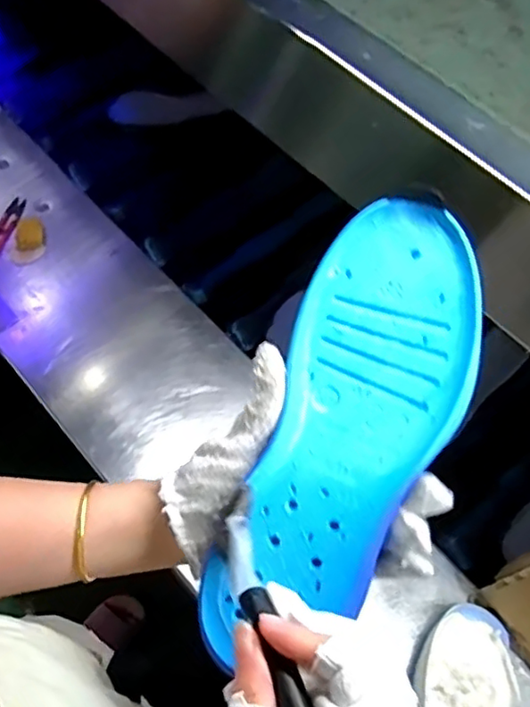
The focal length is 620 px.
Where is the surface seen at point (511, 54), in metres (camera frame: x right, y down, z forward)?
(0.167, -0.206, 0.464)

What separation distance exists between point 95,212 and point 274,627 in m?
0.742

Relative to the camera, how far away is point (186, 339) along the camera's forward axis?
0.796 m

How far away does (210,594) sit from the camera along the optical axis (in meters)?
0.322

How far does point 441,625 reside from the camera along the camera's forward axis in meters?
0.651

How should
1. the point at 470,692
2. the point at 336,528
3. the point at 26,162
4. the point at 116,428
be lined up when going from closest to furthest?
the point at 336,528
the point at 470,692
the point at 116,428
the point at 26,162

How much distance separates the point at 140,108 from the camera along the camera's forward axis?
0.907 m

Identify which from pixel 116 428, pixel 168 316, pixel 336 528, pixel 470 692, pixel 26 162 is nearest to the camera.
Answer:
pixel 336 528

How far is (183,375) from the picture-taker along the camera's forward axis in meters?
0.764

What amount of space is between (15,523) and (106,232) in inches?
24.00

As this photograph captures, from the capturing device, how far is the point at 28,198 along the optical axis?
884 mm

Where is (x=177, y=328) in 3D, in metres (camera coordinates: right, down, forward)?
(-0.120, -0.031, 0.805)

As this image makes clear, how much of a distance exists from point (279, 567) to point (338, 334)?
133mm

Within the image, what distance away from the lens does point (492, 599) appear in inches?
25.51

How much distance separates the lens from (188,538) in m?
0.347

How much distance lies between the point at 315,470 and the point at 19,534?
0.174 metres

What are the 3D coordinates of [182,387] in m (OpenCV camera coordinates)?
(-0.106, 0.044, 0.754)

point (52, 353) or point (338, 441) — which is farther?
point (52, 353)

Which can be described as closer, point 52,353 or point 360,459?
point 360,459

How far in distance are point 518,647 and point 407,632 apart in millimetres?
107

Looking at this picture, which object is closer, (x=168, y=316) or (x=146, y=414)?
(x=146, y=414)

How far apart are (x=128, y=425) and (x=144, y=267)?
0.812 ft

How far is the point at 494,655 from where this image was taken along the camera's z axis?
641mm
